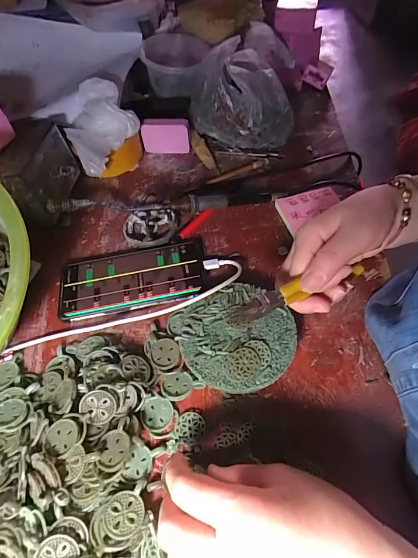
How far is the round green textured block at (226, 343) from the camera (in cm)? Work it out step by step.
Edge pixels: (178, 339), (297, 338)
True span parallel to the image plane ≈ 11.5 cm
Span in pixels = √((297 − 178)² + (339 − 338)²) = 119 px
Focal length ≈ 340 px
Depth = focal length × true span ÷ span in pixels = 340 × 11.5 ÷ 119 = 32.9 cm
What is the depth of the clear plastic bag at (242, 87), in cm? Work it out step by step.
Edge pixels: (253, 22), (253, 152)
True span parallel to the image plane ≈ 19.7 cm
Span in pixels = 152 − 22 = 130 px
Depth = focal length × true span ÷ span in pixels = 340 × 19.7 ÷ 130 = 51.5 cm
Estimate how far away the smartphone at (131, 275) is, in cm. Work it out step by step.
Edge pixels: (59, 294), (203, 265)
True span parallel to the image plane ≈ 16.8 cm
Span in pixels = √((203 − 59)² + (294 − 265)²) = 147 px
Depth = focal length × true span ÷ span in pixels = 340 × 16.8 ÷ 147 = 38.9 cm
